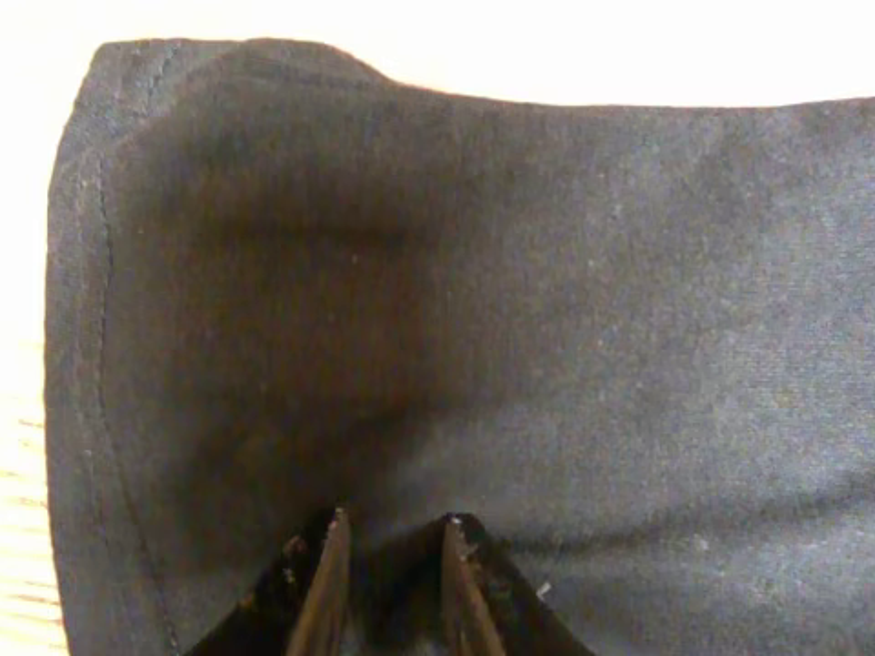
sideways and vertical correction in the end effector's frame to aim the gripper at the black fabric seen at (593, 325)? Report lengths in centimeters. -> right by 3.5 and up by 2.7
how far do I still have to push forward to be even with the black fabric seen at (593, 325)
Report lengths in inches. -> 0.9
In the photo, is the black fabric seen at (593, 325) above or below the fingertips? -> above
